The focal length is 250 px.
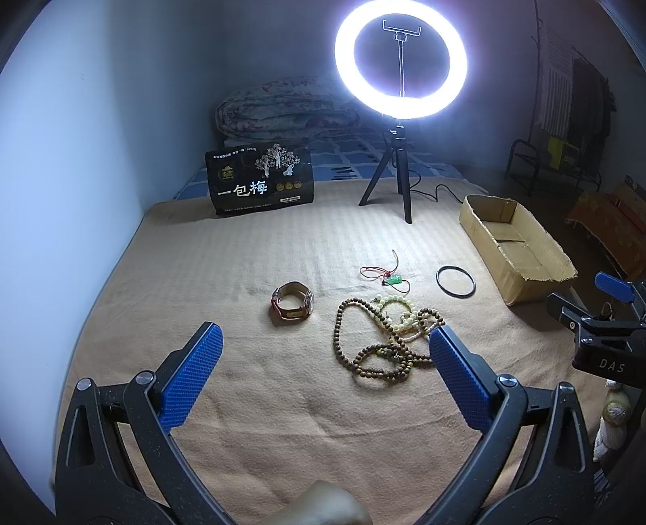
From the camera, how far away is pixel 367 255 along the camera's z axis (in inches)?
16.77

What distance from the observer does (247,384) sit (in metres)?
0.254

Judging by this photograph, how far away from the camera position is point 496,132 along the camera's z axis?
1520 mm

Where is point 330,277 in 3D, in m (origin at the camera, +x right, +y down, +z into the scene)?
(0.011, 0.035, 0.387)

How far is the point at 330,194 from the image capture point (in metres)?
0.611

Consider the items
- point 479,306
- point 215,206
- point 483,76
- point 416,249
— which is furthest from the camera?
point 483,76

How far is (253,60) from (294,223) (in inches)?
49.98

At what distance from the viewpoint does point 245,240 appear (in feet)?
1.549

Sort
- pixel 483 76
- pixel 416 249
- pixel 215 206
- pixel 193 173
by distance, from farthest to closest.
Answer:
1. pixel 483 76
2. pixel 193 173
3. pixel 215 206
4. pixel 416 249

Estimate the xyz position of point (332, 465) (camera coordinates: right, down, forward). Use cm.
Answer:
(0.9, 20.9, 18.2)

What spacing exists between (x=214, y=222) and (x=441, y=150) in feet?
5.878

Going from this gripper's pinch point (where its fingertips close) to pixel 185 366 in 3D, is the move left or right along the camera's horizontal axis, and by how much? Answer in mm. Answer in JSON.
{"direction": "left", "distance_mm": 50}

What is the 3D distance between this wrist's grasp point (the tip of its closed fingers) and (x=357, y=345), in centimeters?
18.5

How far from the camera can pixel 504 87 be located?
1.245 metres

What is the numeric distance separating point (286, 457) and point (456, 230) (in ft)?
1.655

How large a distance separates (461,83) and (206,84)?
1118 millimetres

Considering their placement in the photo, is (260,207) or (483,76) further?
(483,76)

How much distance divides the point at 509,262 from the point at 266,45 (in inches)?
61.78

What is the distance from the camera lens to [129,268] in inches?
16.16

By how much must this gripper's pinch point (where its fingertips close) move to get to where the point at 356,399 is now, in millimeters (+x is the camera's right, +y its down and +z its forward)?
(36, 123, 108)

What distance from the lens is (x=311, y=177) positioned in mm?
550

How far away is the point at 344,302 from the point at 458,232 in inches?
12.36

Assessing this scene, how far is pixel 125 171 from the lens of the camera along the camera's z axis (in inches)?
17.99

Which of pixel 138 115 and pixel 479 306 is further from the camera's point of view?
pixel 138 115

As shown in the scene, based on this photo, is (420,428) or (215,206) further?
(215,206)

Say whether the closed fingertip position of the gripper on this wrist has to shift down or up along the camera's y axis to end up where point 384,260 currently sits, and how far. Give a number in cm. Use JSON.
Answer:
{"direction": "up", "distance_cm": 2.5}

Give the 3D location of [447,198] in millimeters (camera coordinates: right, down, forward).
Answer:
(326, -148, 589)
